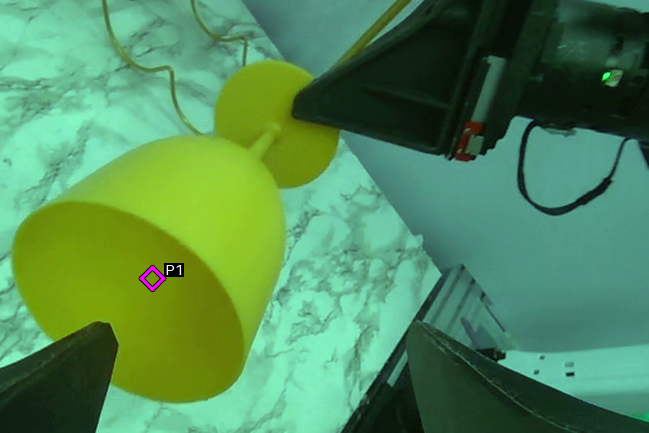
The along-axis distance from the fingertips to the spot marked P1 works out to 1.3 centimeters.
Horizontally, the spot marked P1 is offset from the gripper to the left.
